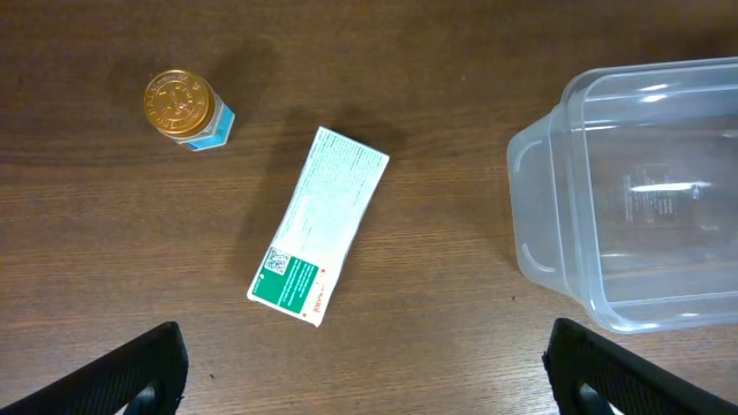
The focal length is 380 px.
How far apart are the point at (47,220) and the point at (428,122) in real space, point to point?
A. 18.4 in
B. 11.0 in
Answer: B
Let me know the depth of the point at (324,66).
A. 10.9 in
B. 7.6 in
Answer: A
Depth ordering question: the point at (597,309) in front of the point at (47,220) relative to the camera?
A. No
B. Yes
Answer: B
Work out how far the point at (428,122) is from the camera's viewpoint.
A. 11.1 in
B. 18.8 in
Answer: A
Let me know the depth of the point at (570,302).
A. 5.9 in
B. 39.6 in
C. 11.1 in
D. 21.0 in
Answer: C
